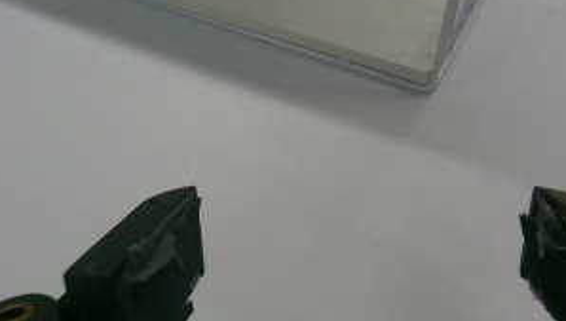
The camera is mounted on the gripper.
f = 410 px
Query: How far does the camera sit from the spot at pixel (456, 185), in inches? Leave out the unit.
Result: 8.2
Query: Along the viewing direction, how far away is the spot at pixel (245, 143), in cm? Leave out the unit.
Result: 24.0
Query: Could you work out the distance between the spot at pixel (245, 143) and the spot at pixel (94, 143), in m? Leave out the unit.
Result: 0.089
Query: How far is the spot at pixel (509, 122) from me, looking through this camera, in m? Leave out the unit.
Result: 0.229
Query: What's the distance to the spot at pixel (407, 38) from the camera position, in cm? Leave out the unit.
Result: 26.1
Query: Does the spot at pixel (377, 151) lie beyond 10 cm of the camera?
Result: Yes.
